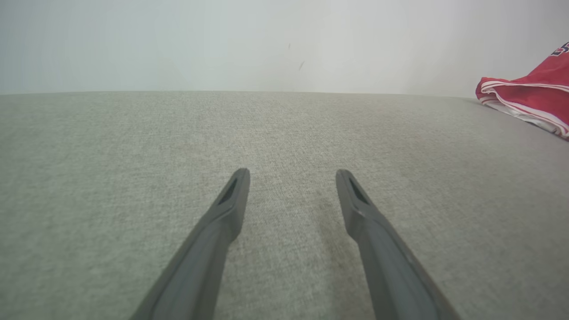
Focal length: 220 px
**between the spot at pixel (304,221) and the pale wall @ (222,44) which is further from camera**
The pale wall @ (222,44).

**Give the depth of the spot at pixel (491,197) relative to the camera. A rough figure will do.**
14 centimetres.

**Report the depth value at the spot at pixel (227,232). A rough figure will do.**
8 centimetres.

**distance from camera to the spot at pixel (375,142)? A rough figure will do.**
17 centimetres.

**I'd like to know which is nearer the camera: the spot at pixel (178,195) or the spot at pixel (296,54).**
The spot at pixel (178,195).

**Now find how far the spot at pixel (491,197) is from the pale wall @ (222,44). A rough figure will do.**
42 centimetres.

